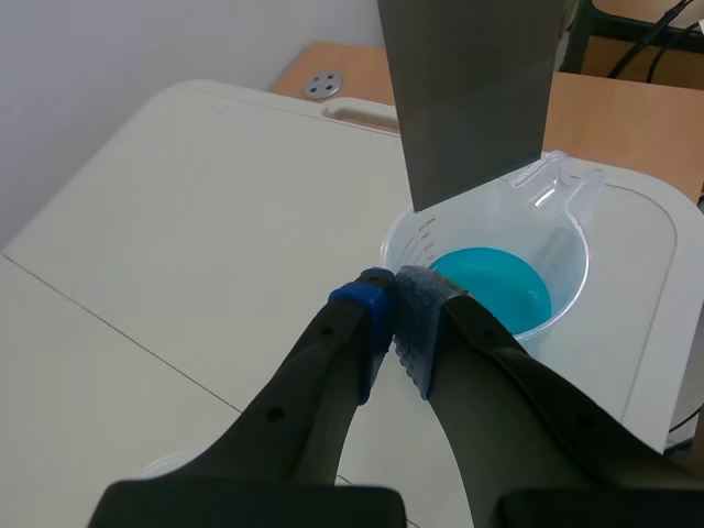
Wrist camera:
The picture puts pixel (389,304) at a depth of 0.11 m.
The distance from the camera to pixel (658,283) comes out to 0.26 m.
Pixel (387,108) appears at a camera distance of 0.41 m.
